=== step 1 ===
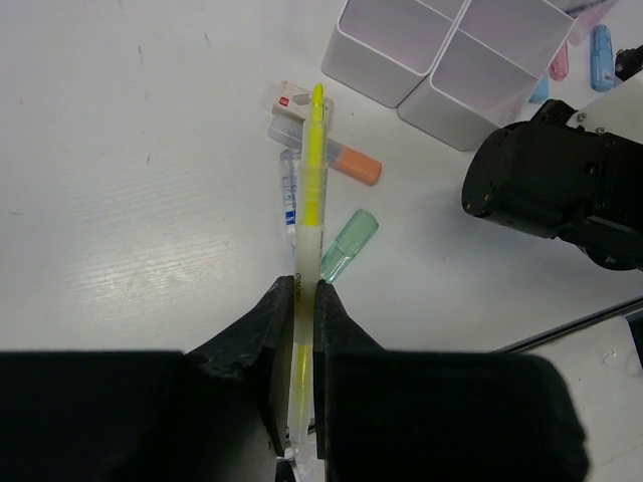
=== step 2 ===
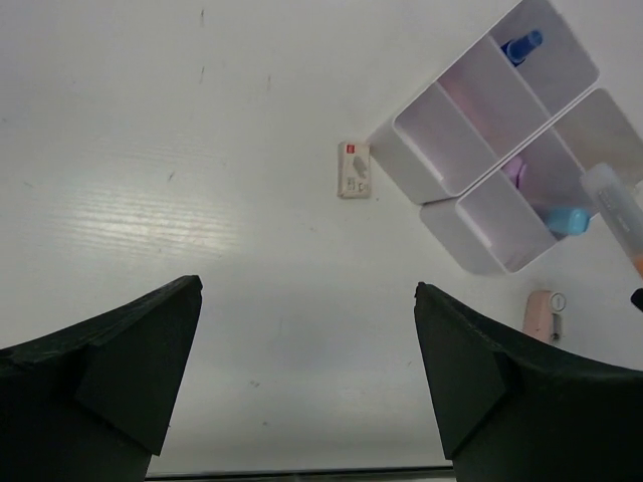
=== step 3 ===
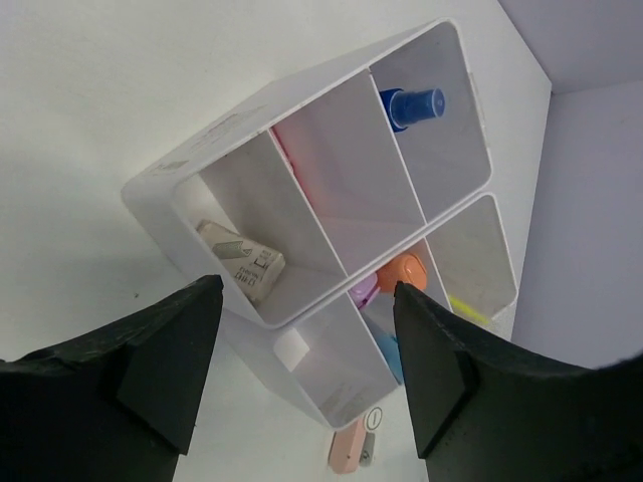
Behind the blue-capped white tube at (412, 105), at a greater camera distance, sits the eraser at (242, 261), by 37 millimetres.
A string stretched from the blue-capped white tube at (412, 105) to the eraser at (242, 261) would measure 124 millimetres.
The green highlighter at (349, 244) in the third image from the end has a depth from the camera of 387 millimetres.
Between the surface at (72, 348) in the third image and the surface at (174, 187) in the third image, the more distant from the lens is the surface at (174, 187) in the third image.
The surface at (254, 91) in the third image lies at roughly 269 millimetres from the camera.
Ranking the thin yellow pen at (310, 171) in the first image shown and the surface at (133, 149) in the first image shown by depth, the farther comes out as the surface at (133, 149) in the first image shown.
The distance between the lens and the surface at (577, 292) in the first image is 452 millimetres.
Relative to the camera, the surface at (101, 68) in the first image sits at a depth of 358 millimetres.
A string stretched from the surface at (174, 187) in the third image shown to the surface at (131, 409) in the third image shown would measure 105 millimetres.
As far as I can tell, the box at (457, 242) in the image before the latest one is 406 millimetres from the camera.
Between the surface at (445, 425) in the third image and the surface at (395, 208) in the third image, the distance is 155 millimetres.
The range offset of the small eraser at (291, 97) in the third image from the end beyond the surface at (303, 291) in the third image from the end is 245 millimetres.
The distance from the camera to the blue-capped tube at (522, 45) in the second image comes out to 322 millimetres.
